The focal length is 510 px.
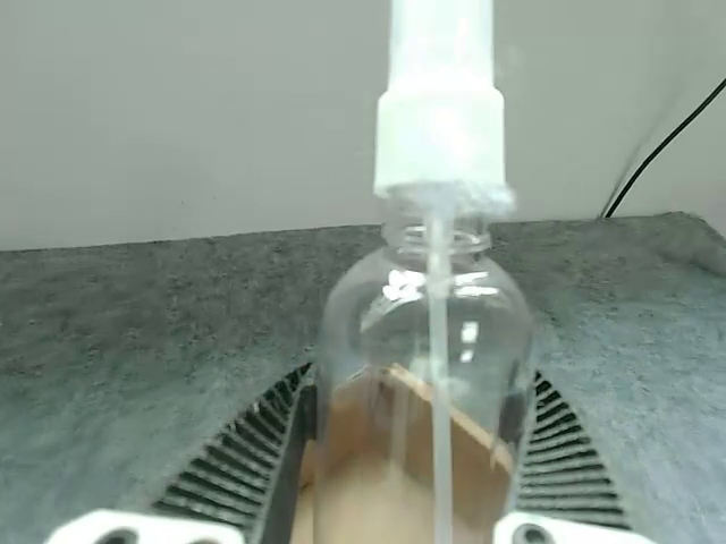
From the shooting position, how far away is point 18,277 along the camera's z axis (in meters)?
0.271

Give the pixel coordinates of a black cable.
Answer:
(665, 141)

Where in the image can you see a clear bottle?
(424,329)

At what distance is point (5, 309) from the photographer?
0.251m

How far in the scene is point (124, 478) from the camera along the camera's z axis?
19.1 centimetres

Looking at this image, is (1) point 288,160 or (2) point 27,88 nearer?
(2) point 27,88

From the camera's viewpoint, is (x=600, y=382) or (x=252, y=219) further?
(x=252, y=219)

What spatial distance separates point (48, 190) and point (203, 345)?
0.127 meters

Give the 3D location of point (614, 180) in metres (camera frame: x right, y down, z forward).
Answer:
(0.182, -0.070, 0.393)

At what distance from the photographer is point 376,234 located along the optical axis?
1.161ft

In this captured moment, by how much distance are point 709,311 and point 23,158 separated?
16.09 inches

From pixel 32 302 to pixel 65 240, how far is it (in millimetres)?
52

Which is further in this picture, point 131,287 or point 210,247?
point 210,247

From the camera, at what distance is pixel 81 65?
0.249 meters

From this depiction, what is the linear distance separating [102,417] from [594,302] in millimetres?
274

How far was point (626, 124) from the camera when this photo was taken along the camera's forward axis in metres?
0.360

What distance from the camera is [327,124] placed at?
11.93 inches

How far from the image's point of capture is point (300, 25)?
0.266 meters

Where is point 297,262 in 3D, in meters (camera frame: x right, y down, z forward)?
(-0.049, -0.006, 0.315)
